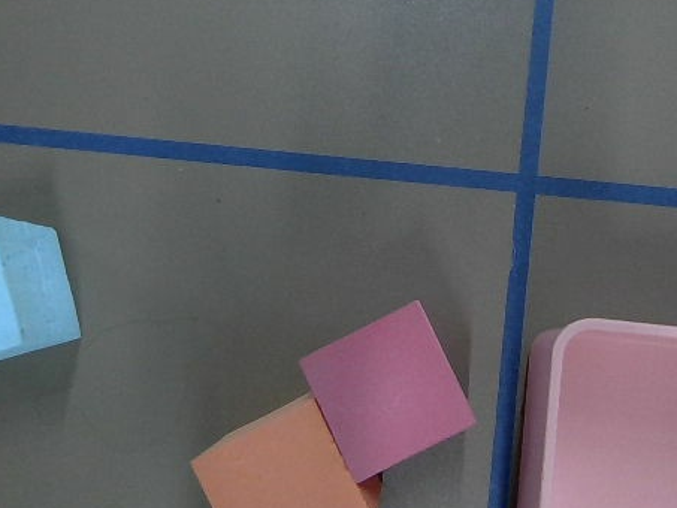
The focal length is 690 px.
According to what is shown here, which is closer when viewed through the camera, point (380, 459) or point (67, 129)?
point (380, 459)

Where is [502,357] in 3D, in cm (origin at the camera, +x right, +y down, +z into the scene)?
(8.6, 5.4, 35.7)

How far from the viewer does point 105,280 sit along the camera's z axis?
38.0 cm

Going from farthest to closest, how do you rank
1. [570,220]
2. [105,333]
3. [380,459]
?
[105,333] > [570,220] > [380,459]

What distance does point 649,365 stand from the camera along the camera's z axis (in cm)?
34.6

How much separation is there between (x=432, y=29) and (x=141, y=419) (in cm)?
26.0

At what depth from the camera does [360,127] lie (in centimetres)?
36.9

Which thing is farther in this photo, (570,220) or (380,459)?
(570,220)

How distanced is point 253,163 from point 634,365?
0.227 metres

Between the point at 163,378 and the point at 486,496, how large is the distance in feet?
0.591

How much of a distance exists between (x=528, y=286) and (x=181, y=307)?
18.4 centimetres

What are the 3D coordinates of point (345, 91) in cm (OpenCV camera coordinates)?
(0.4, -8.8, 37.1)

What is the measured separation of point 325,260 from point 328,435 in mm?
104

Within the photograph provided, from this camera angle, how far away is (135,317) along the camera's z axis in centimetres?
37.8

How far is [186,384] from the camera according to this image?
37.4 cm

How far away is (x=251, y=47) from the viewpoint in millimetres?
377

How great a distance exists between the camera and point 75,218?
0.384 metres

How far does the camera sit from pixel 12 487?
381 mm

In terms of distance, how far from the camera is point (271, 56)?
1.233 feet

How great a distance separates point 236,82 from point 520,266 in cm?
18.2

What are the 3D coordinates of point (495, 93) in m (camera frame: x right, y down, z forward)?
(0.084, -0.086, 0.362)

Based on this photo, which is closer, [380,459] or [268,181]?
[380,459]

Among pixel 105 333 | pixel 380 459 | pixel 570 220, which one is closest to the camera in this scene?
pixel 380 459
